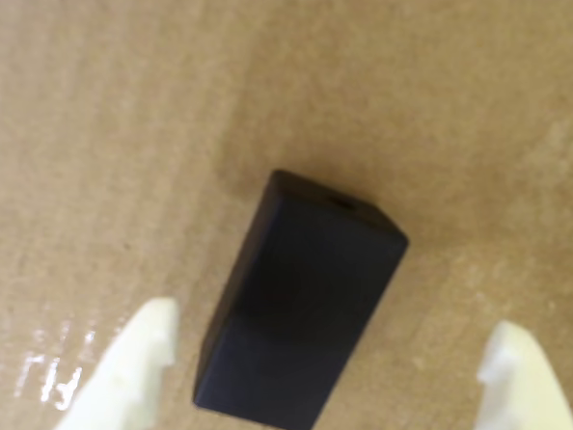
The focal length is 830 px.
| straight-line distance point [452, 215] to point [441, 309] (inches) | 0.6 |
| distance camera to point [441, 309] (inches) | 5.0 |
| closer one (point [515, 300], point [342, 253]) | point [342, 253] |
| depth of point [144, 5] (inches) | 4.2 |
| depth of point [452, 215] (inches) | 4.8 |
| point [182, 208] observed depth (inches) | 4.6 |
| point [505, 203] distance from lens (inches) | 4.8 |
